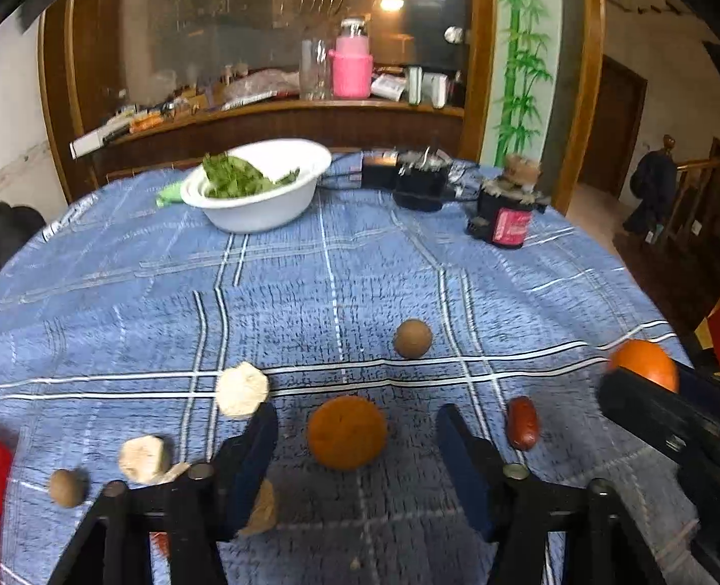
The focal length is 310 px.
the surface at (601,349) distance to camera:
17.5 centimetres
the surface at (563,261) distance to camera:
24.4 centimetres
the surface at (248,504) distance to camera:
6.6 centimetres
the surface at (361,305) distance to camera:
19.5 centimetres
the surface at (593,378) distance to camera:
15.5 centimetres
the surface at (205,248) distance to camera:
26.3 centimetres
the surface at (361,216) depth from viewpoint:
30.8 centimetres
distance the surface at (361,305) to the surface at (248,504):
14.1 centimetres
